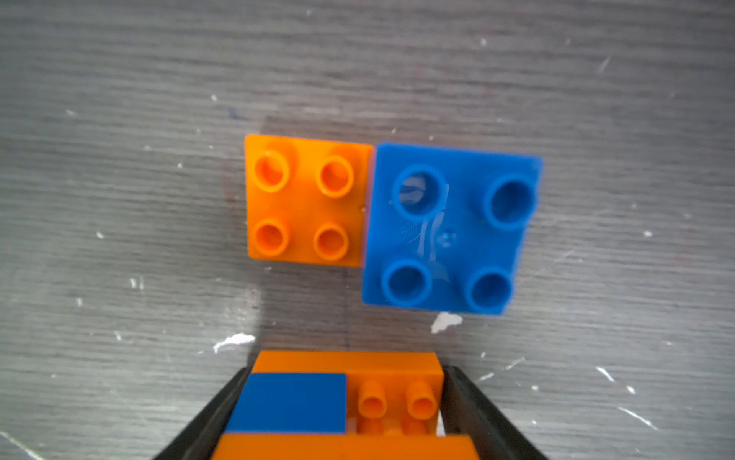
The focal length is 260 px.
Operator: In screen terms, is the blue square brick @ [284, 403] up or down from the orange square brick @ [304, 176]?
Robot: Down.
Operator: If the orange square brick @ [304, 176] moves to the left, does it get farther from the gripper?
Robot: Yes.
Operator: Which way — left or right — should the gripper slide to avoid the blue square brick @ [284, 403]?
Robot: Right.
